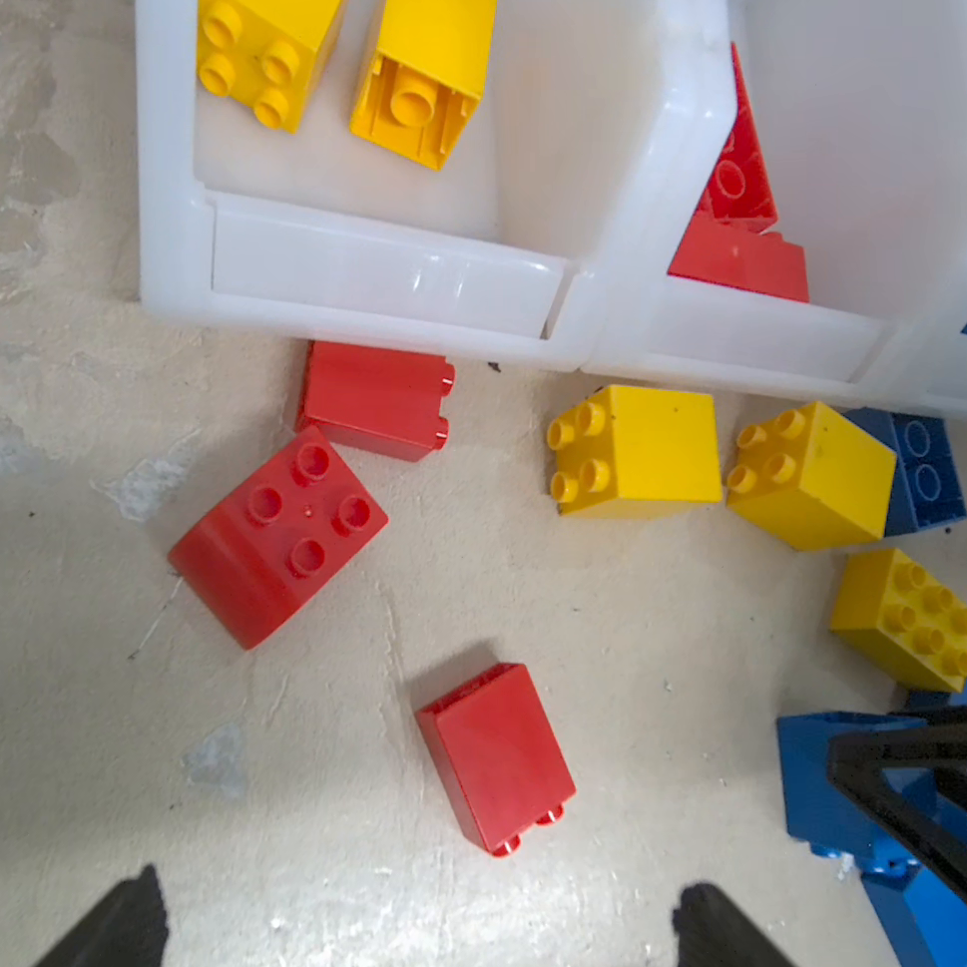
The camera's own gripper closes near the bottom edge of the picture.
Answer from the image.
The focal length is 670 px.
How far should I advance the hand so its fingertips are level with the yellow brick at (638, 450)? about 121mm
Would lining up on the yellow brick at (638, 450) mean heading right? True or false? true
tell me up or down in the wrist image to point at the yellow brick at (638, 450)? up
